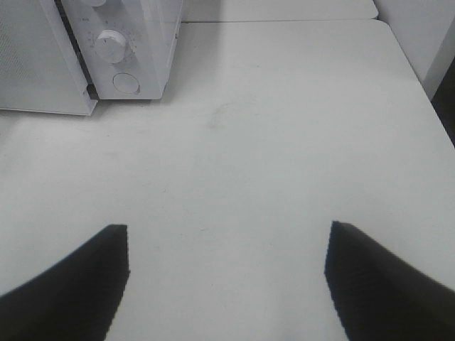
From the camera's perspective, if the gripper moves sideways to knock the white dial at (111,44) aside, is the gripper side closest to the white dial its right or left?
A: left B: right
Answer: A
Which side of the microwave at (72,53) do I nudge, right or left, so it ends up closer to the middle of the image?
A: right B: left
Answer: B
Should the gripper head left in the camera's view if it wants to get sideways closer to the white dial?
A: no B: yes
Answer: B
